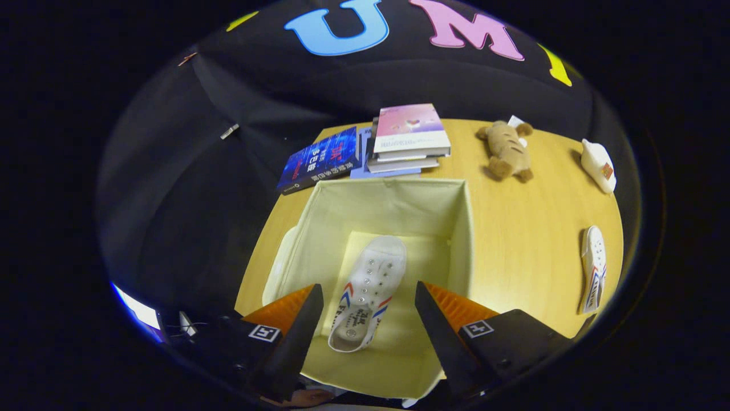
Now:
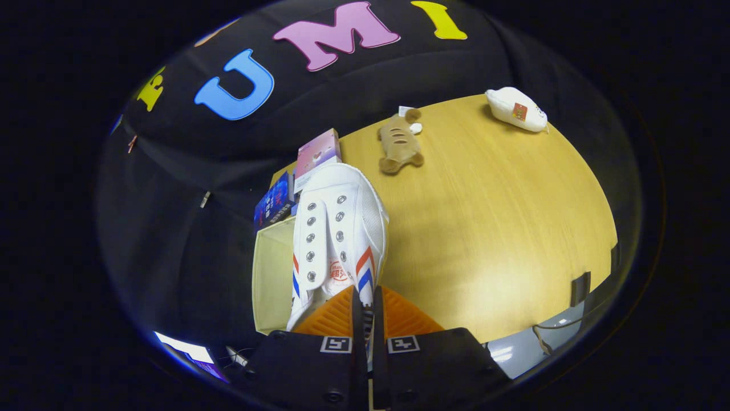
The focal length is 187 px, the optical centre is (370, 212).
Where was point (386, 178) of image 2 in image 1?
[489, 181]
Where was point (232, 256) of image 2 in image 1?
[232, 207]
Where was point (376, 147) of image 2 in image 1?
[474, 144]
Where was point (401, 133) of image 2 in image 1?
[515, 142]
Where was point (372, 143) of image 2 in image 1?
[469, 139]
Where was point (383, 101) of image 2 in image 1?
[485, 104]
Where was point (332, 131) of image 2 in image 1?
[431, 106]
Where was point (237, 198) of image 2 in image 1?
[266, 144]
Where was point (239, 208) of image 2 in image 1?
[263, 156]
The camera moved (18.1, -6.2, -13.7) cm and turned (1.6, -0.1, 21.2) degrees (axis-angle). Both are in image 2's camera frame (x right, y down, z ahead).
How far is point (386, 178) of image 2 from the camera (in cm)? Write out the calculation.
In image 1: (489, 181)
Lens distortion: too large to triangulate
Estimated depth ≈ 51.5 cm
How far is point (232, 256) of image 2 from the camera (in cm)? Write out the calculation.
In image 1: (232, 207)
Lens distortion: too large to triangulate
Estimated depth ≈ 85.0 cm
